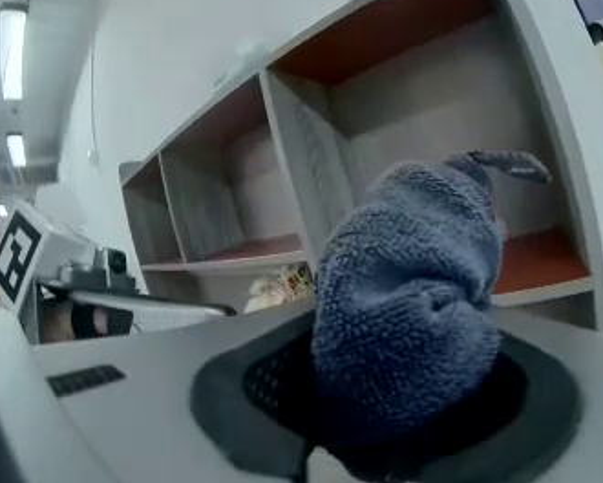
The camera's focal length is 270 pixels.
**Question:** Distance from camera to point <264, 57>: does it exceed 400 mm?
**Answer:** no

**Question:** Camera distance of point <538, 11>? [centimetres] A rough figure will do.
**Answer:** 15

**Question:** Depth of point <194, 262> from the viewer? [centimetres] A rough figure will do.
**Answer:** 51

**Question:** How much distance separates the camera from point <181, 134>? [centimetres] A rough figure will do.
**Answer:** 43

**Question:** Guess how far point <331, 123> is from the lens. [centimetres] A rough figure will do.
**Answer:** 35

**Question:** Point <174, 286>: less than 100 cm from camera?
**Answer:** yes

